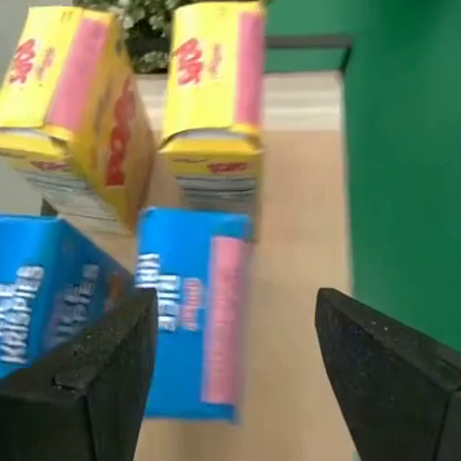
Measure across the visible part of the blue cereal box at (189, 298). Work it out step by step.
Physical span: about 6.7 cm
Opposite edges: (182, 417), (195, 212)
Apparent span = sqrt((195 - 182)^2 + (417 - 212)^2) = 205 px
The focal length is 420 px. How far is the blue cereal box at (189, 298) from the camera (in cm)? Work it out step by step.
Depth = focal length * physical span / apparent span = 420 * 6.7 / 205 = 13.7 cm
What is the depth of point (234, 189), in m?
0.19
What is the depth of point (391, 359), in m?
0.07
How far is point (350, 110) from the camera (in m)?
0.37
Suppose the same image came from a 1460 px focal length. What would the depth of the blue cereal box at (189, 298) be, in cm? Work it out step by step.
Depth = focal length * physical span / apparent span = 1460 * 6.7 / 205 = 47.7 cm
